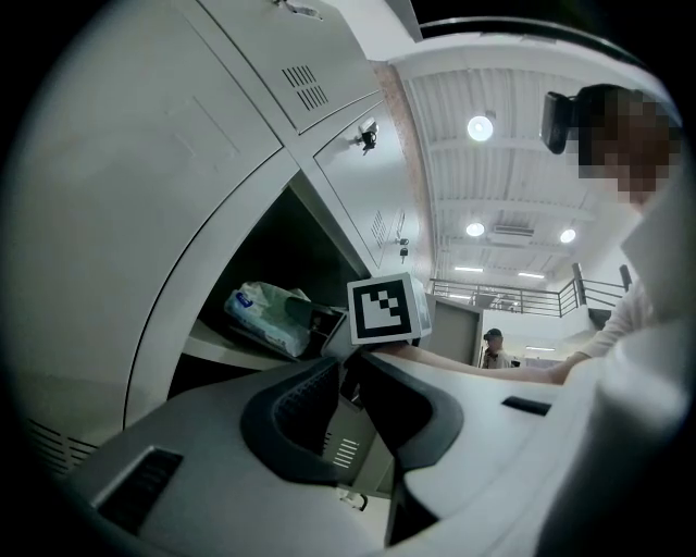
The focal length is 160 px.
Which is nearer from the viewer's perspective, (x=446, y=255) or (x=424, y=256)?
(x=424, y=256)

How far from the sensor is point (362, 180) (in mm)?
281

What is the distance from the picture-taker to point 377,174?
33.3 centimetres

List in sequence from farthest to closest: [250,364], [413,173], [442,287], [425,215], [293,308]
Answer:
[442,287], [425,215], [413,173], [293,308], [250,364]

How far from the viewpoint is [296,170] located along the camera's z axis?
0.16 m

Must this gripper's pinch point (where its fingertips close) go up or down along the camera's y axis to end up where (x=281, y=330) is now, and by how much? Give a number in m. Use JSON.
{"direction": "down", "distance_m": 0.024}

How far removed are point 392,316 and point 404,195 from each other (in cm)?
50.5

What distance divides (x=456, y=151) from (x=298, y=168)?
4.21 metres

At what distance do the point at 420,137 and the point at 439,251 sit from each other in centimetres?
353.9

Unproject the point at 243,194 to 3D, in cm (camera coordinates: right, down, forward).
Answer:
(-9.2, -7.2, 11.9)

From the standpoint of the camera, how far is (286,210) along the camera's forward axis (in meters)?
0.23

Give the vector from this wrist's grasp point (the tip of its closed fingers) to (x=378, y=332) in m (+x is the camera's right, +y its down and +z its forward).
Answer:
(0.019, -0.002, 0.038)

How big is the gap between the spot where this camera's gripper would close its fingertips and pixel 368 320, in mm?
47

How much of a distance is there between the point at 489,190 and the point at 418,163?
2144 millimetres

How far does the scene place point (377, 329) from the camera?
149 millimetres

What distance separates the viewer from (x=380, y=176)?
342 mm

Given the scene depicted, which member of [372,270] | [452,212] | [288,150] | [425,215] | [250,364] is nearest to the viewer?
[288,150]

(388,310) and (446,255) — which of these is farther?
(446,255)

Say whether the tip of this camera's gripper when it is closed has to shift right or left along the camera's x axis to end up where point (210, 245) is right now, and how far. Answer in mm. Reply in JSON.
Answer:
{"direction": "left", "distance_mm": 115}

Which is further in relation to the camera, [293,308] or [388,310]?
[293,308]

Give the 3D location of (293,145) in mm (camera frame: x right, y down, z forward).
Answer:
(-63, -149, 150)

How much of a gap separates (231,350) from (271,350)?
0.288 feet

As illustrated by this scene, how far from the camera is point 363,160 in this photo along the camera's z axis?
0.909ft

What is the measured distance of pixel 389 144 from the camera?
0.38 meters

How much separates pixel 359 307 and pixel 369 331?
0.03 metres

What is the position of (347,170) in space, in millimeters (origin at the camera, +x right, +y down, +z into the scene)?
(-3, -175, 239)

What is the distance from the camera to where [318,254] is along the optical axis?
33.8cm
